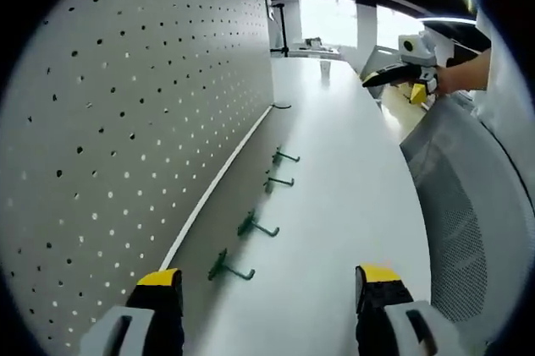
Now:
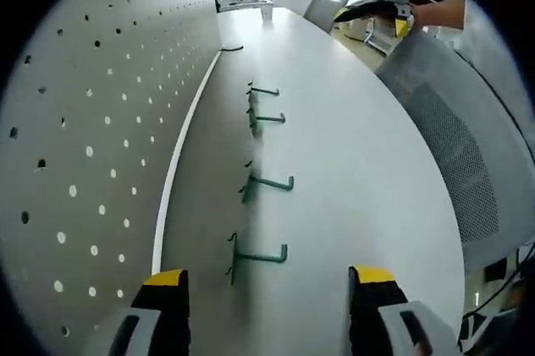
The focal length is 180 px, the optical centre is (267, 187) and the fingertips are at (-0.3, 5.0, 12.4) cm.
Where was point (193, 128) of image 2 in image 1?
[220, 185]
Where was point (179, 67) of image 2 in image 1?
[225, 116]
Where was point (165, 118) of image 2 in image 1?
[197, 173]
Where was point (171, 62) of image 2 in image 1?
[217, 108]
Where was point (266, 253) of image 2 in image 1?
[239, 270]
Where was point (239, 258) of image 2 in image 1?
[221, 266]
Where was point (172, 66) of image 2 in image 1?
[216, 112]
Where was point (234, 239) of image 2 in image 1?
[223, 254]
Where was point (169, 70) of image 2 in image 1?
[213, 116]
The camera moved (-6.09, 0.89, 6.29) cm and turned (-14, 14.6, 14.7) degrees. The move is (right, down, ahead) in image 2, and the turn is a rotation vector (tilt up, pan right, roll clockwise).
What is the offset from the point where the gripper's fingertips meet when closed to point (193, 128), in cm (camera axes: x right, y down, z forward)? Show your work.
In image 1: (220, 185)
Lens distortion: too large to triangulate
Estimated depth ~ 20.5 cm
Right of the camera ~ -9.4 cm
Down from the camera ~ -7.5 cm
Offset = (right, down, depth) - fingertips = (-9.4, -7.5, 20.5) - (-0.3, 5.0, 12.4) = (-9.1, -12.5, 8.1) cm
Between the fingers? no
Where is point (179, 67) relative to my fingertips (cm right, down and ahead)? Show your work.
In image 1: (225, 116)
Lens distortion: too large to triangulate
Estimated depth ~ 16.7 cm
Right of the camera ~ -10.9 cm
Down from the camera ~ -15.0 cm
Offset = (right, down, depth) - fingertips = (-10.9, -15.0, 16.7) - (-0.3, 5.0, 12.4) = (-10.6, -20.0, 4.3) cm
Between the fingers? no
